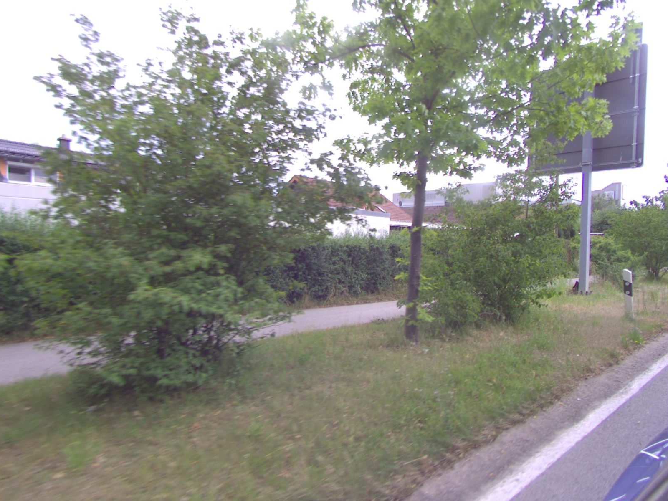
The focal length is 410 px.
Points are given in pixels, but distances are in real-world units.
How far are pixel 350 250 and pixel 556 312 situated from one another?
5.56 m

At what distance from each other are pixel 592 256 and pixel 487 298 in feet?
26.3

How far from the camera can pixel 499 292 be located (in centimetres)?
763

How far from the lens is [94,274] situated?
3.17m

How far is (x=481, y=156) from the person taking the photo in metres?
5.54

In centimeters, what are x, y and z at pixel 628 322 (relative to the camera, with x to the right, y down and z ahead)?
(496, 118, 716)

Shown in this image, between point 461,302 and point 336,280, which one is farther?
point 336,280

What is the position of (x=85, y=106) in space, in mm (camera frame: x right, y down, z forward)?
(-1760, -983, 2872)

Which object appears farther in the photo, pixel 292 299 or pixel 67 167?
pixel 292 299

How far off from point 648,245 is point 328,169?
20.3 meters

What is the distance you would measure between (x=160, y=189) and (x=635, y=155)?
1420cm

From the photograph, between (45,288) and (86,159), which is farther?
(86,159)

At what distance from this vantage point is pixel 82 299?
11.4 ft

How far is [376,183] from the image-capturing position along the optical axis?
4.12m

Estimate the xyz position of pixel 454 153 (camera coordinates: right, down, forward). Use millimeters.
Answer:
(2010, -1550, 6964)

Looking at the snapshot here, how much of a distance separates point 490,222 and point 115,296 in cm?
668

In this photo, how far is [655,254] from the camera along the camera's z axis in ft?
59.1

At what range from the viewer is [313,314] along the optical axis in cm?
983

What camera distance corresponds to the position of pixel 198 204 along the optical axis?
326 centimetres

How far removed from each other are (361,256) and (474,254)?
5.03 m

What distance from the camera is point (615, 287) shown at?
12.8 meters

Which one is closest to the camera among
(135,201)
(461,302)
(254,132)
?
(254,132)

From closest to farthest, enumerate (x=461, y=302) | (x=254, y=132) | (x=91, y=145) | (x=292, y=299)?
(x=254, y=132) → (x=91, y=145) → (x=461, y=302) → (x=292, y=299)
